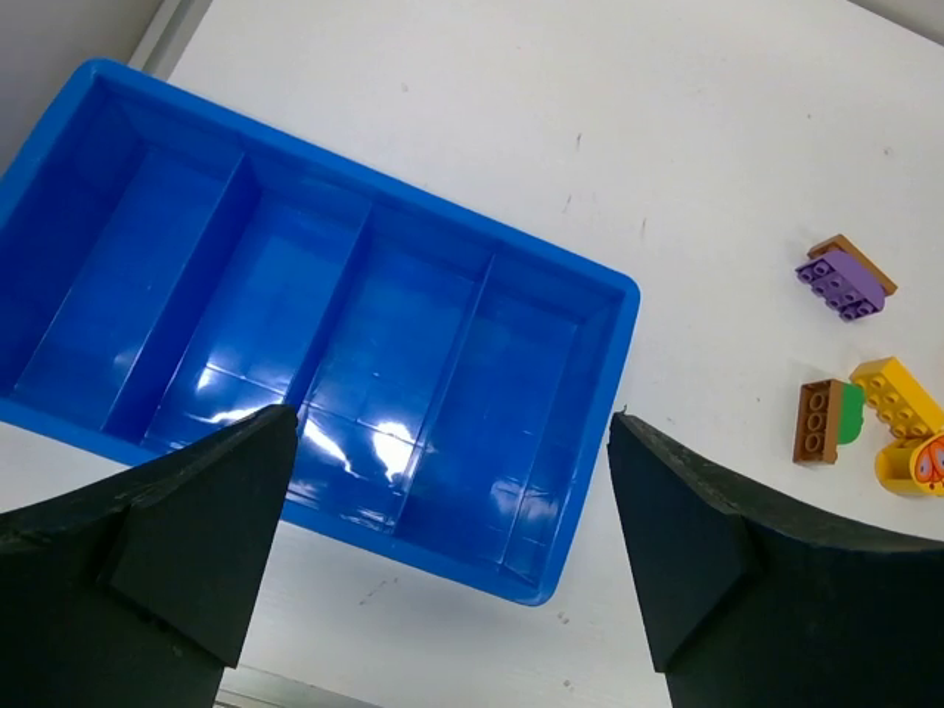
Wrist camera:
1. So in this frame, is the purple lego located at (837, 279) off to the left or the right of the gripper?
right
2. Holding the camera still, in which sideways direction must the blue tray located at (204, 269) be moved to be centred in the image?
right
